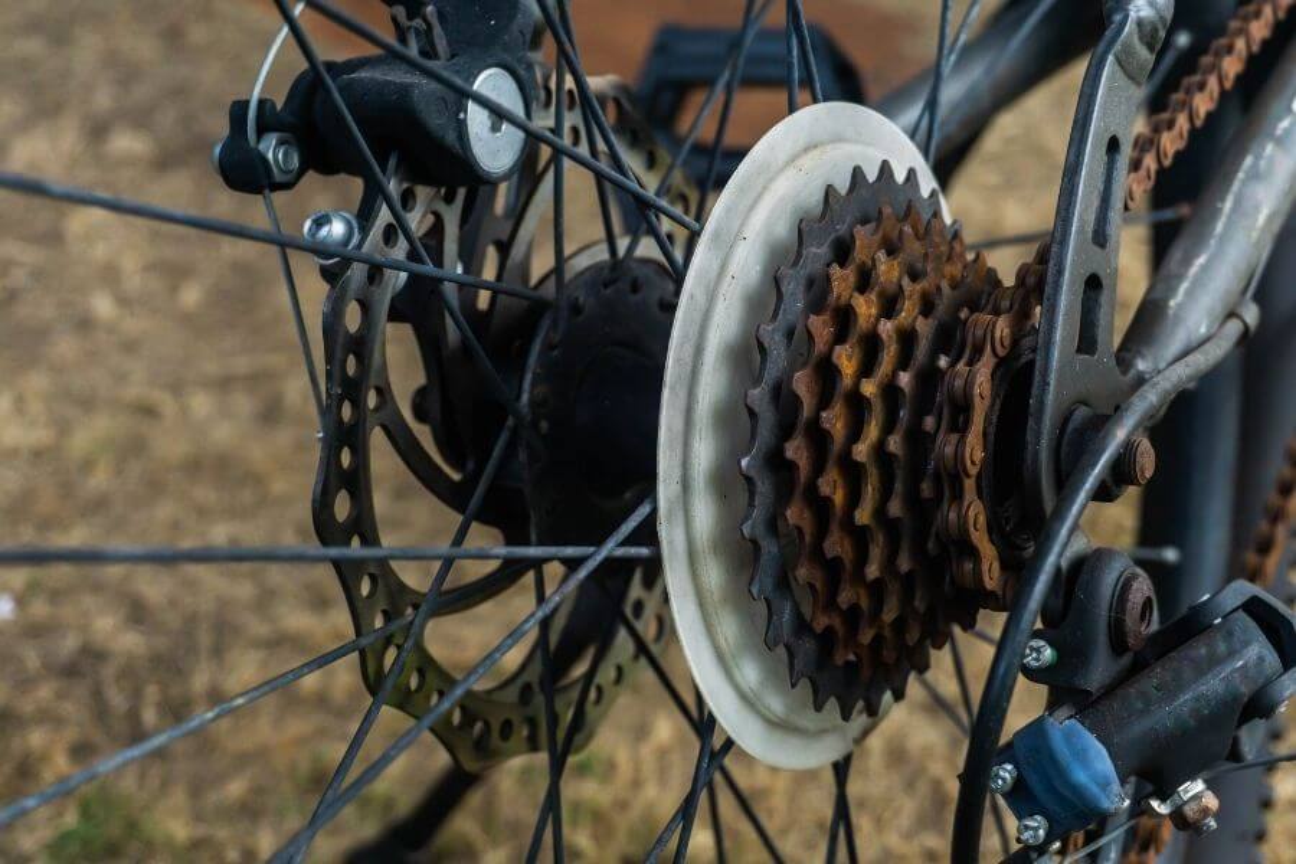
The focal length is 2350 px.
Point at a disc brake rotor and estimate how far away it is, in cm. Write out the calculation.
Location: (468, 441)
Edge pixels: (480, 769), (543, 90)
Span in the image = sqrt((543 - 480)^2 + (769 - 90)^2) = 682 px
True span: about 16.0 cm
Depth = focal length * true span / span in the image = 2350 * 16.0 / 682 = 55.1 cm
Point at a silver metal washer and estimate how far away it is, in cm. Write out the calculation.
Location: (494, 127)
Edge pixels: (494, 179), (496, 66)
Span in the image = sqrt((496 - 494)^2 + (179 - 66)^2) = 113 px
True span: about 2.5 cm
Depth = focal length * true span / span in the image = 2350 * 2.5 / 113 = 52.0 cm
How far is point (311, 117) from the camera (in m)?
0.51
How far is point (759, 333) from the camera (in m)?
0.48
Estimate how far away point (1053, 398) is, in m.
0.47
